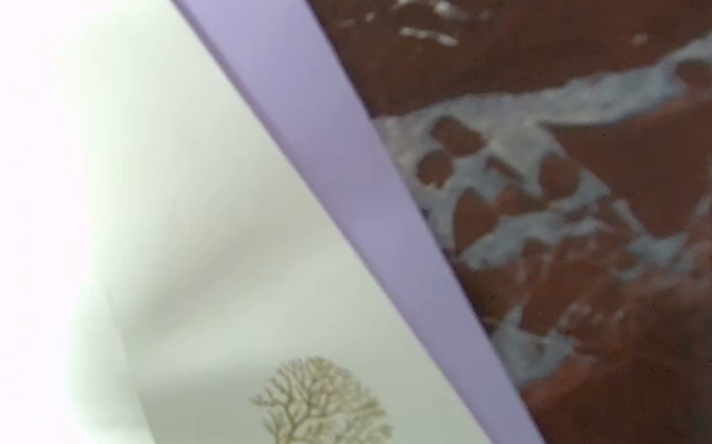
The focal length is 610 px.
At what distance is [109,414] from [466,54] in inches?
3.49

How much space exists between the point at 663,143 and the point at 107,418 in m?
0.10

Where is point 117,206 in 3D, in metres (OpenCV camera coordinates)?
(-0.045, -0.003, 0.107)

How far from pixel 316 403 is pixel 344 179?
3.5 cm

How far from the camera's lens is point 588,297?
0.10m

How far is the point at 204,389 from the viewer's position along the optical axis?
0.352ft

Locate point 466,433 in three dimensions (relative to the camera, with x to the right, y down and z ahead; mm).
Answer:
(15, 30, 99)

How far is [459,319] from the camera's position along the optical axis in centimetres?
9.8

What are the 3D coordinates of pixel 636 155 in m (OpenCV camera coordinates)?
(0.034, -0.008, 0.093)

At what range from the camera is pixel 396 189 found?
0.10 metres

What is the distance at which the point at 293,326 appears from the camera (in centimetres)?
10.2

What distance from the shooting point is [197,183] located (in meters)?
0.10

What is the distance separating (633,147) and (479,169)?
0.02 meters

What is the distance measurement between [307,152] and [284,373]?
0.04 meters

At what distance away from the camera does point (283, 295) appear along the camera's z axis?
0.10 metres

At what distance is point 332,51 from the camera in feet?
0.32

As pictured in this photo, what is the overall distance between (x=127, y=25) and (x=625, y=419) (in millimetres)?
95

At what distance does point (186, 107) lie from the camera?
3.98 inches
